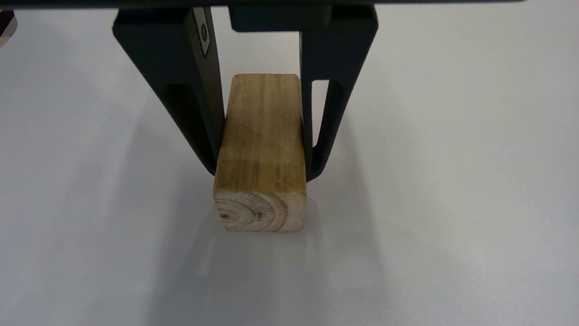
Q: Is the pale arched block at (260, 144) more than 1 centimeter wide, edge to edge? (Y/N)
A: Y.
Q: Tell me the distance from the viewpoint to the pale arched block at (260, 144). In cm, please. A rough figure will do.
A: About 10 centimeters.
